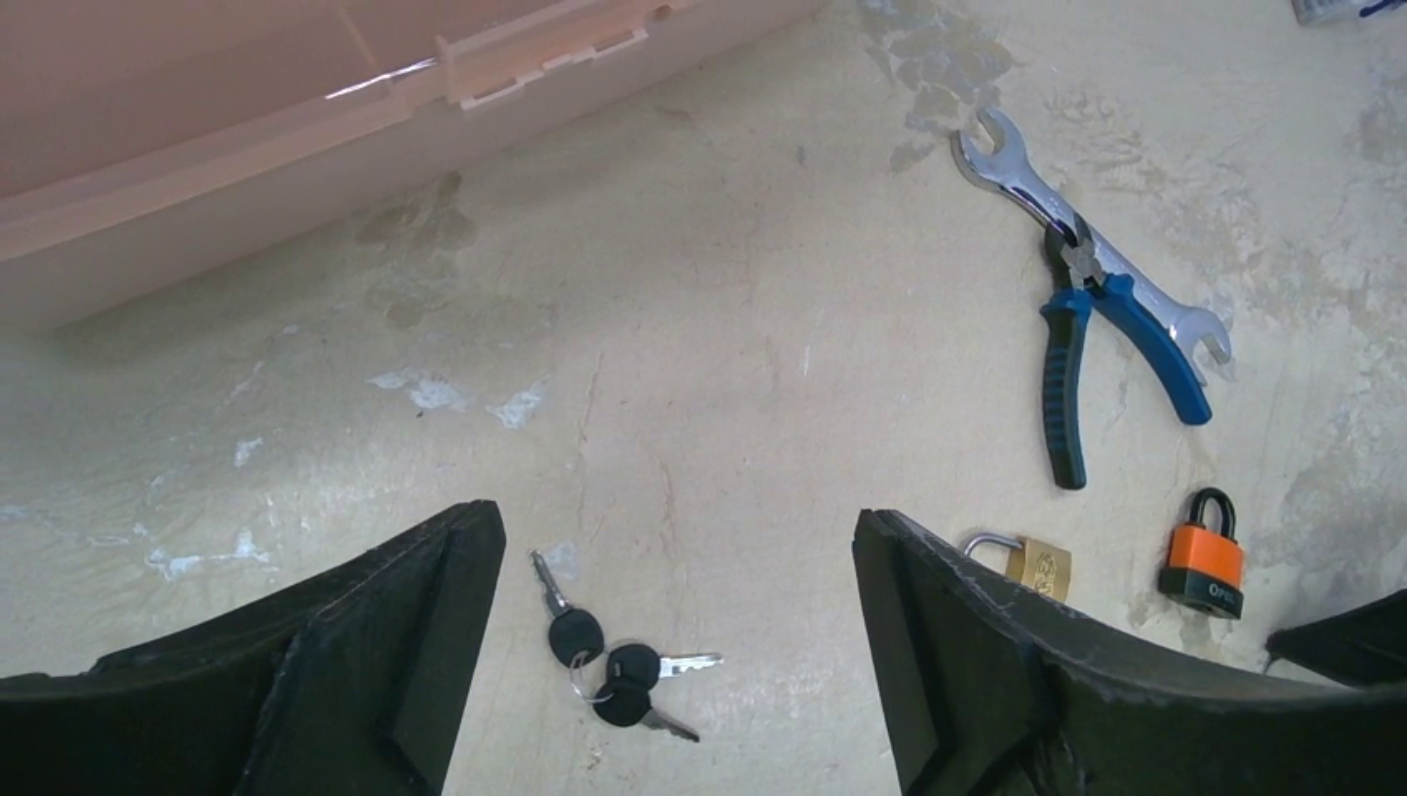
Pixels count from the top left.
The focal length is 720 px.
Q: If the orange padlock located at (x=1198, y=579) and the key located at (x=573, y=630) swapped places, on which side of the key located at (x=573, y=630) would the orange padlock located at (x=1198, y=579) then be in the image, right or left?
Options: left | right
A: left
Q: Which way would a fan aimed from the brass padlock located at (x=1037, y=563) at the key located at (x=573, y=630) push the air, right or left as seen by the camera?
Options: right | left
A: left
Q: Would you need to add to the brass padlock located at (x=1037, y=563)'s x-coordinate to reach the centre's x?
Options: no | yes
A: no
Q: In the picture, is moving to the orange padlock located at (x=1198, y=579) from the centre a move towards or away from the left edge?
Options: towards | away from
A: away from
